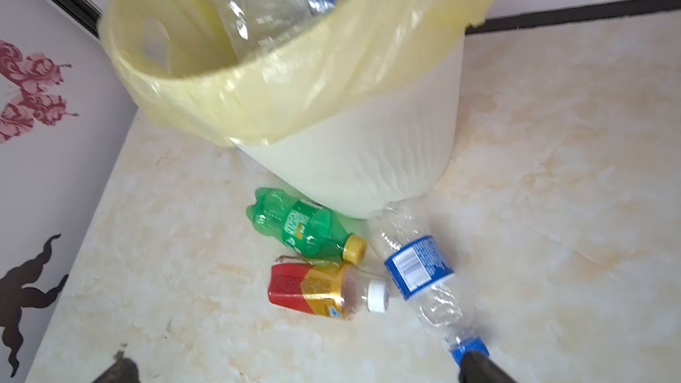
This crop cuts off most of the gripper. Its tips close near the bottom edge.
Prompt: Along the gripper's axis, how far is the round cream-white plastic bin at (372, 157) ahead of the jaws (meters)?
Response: Around 0.181 m to go.

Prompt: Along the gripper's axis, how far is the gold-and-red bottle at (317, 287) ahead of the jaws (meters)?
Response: Around 0.208 m to go.

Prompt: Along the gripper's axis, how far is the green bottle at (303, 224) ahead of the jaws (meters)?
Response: Around 0.262 m to go.

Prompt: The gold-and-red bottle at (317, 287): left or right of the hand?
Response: The answer is right.

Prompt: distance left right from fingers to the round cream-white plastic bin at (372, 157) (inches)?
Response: 2.4 in to the right or so.

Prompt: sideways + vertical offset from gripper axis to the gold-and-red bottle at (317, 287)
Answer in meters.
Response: Shift 0.023 m to the right and 0.165 m down.

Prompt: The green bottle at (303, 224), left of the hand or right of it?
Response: Right, judging by the image.

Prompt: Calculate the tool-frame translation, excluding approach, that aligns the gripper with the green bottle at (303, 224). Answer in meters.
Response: The in-plane displacement from the gripper axis to the green bottle at (303, 224) amounts to 0.010 m to the right and 0.125 m down.

